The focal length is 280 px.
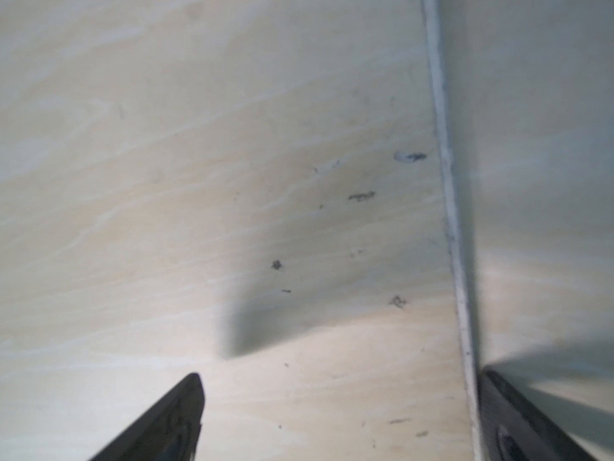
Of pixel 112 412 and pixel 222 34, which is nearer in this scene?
pixel 222 34

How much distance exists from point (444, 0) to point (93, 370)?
18.1 centimetres

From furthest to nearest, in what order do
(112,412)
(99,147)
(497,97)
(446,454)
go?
1. (112,412)
2. (99,147)
3. (446,454)
4. (497,97)

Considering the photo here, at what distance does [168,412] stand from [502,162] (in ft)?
0.367

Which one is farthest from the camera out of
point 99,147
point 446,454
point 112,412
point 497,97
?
point 112,412

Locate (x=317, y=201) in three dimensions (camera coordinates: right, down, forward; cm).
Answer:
(0.4, -0.8, 8.5)

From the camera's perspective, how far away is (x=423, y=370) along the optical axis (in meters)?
0.085

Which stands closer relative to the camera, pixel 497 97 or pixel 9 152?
pixel 497 97

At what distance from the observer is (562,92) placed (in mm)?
62

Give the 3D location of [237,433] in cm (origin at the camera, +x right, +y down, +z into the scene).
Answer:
(-2.6, 7.3, 11.3)

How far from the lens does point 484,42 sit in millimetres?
67

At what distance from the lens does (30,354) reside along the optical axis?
0.144 meters

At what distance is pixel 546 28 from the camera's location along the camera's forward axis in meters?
0.061

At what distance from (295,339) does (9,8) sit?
0.478 ft

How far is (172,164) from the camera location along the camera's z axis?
0.101m

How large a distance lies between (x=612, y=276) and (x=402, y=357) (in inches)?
2.34

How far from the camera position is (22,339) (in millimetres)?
143

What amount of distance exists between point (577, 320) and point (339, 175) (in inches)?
3.02

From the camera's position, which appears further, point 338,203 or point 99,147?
point 99,147

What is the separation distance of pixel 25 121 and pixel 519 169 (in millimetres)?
169

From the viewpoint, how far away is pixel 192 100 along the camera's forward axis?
0.094 m

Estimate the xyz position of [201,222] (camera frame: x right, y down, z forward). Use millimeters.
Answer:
(-35, -3, 99)

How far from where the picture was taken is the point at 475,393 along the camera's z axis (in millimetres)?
83
